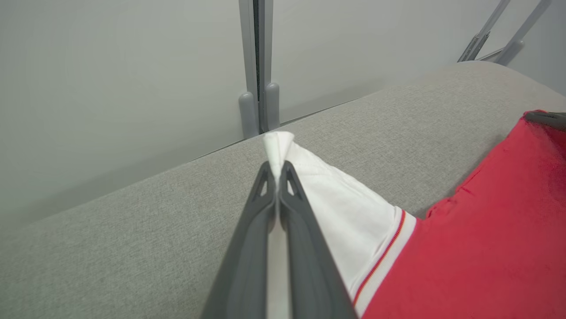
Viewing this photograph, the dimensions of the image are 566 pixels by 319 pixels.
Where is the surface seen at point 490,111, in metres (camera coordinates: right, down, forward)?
(0.312, -0.062, 0.313)

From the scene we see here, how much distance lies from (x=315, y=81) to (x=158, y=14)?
0.405 metres

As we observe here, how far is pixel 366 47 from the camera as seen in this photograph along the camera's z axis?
60.4 centimetres

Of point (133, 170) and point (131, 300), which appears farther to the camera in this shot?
point (133, 170)

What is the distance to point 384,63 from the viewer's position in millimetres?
677

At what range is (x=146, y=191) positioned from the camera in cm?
24.6

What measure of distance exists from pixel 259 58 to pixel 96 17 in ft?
0.949

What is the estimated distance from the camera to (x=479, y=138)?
27.7 cm

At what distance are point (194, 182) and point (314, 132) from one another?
6.48 inches

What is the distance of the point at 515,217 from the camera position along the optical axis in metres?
0.212

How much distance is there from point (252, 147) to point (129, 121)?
32.1 cm

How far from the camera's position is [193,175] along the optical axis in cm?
25.8

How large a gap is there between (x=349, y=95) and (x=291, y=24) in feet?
1.106

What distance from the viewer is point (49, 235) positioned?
0.703 ft

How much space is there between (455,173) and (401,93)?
16.3 centimetres

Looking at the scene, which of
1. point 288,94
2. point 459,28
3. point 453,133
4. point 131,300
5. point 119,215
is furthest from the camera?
point 459,28

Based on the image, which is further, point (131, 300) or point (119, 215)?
point (119, 215)

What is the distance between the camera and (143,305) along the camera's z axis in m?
0.170

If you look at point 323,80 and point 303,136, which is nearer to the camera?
point 303,136

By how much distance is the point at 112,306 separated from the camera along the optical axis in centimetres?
17.0

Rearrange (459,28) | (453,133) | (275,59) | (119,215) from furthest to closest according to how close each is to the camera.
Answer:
(459,28), (275,59), (453,133), (119,215)

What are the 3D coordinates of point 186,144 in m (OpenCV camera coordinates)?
(-0.242, -0.022, 0.548)

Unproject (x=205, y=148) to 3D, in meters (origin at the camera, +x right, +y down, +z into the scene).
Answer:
(-0.207, -0.011, 0.586)
